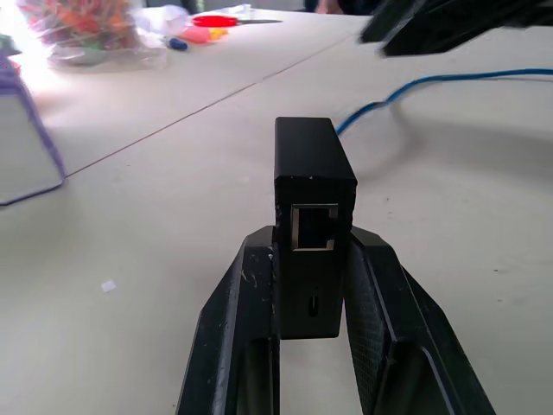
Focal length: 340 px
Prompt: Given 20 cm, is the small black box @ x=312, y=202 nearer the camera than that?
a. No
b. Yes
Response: b. Yes

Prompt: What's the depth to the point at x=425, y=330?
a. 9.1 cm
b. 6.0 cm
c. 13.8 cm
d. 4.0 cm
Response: b. 6.0 cm

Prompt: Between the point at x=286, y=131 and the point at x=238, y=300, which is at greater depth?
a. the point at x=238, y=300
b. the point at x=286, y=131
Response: b. the point at x=286, y=131

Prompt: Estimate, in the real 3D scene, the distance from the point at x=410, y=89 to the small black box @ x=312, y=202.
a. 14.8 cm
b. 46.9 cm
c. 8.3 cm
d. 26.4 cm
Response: d. 26.4 cm

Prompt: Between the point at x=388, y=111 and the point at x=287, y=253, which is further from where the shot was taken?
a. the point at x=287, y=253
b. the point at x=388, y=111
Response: b. the point at x=388, y=111

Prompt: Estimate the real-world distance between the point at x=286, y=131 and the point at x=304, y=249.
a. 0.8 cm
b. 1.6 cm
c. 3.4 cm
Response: c. 3.4 cm

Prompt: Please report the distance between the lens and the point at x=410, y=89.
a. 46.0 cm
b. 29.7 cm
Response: b. 29.7 cm

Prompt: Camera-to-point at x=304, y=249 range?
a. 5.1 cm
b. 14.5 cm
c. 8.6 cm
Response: c. 8.6 cm

